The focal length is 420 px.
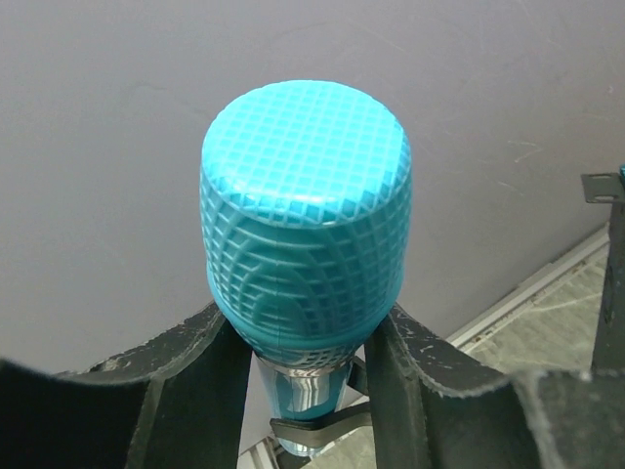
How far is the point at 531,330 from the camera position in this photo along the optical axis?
0.468m

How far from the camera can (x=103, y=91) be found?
216 mm

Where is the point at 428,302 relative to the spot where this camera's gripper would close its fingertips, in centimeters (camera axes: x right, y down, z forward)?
(12.8, 5.6, 31.0)

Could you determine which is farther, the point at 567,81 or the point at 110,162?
the point at 567,81

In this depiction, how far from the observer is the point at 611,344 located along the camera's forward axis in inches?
9.77

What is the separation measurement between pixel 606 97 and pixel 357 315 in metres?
0.439

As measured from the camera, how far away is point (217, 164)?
7.2 cm

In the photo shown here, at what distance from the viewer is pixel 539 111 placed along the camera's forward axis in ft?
1.183

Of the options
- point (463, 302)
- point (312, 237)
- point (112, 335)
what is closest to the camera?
point (312, 237)

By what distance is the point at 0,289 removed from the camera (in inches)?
9.98

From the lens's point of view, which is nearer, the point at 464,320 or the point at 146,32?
the point at 146,32

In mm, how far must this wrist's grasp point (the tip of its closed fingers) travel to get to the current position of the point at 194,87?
144

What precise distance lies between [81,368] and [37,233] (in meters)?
0.121

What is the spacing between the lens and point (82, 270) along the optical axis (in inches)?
10.52

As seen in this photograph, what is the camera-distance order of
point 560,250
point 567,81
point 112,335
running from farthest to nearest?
point 560,250
point 567,81
point 112,335

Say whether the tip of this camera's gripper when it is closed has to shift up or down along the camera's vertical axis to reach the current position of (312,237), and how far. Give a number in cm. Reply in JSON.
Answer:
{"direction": "up", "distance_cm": 1.8}

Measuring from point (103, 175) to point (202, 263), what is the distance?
0.300 feet

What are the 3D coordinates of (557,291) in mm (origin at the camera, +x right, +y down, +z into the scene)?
(294, 69, 491)

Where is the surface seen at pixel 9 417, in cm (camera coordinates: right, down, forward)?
(-2.3, 1.4, 3.3)

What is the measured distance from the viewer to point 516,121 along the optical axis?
1.164 feet

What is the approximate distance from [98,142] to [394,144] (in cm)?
20.3

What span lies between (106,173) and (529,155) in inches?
14.09

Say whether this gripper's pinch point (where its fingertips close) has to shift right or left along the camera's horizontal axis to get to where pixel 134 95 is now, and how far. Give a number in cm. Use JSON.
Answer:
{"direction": "left", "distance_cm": 9.3}

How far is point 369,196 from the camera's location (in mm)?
68

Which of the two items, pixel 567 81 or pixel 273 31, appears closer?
pixel 273 31

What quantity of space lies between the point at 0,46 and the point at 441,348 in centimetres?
22.2

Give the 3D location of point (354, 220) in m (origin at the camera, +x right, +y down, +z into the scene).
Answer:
(0.007, -0.002, 0.068)
